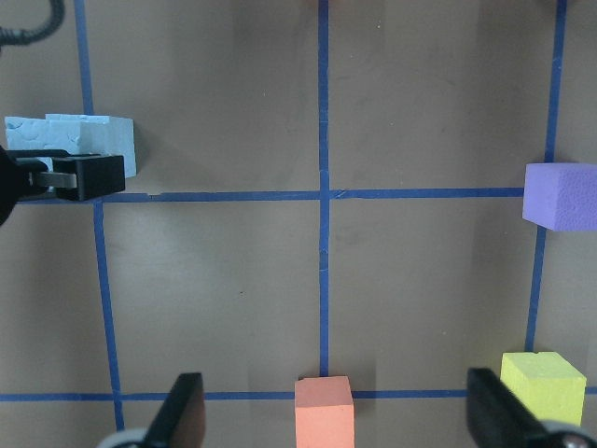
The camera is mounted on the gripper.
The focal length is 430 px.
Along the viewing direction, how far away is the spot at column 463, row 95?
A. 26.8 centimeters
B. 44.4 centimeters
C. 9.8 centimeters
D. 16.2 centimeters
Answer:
B
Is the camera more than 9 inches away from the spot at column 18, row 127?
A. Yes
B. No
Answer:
A
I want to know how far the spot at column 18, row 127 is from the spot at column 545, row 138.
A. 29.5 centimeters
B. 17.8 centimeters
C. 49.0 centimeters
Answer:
C
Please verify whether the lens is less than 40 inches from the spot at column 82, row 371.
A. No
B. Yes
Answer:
B
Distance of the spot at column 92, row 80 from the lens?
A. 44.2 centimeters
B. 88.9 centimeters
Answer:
A
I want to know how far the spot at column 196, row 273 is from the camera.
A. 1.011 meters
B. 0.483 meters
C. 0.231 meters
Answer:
B
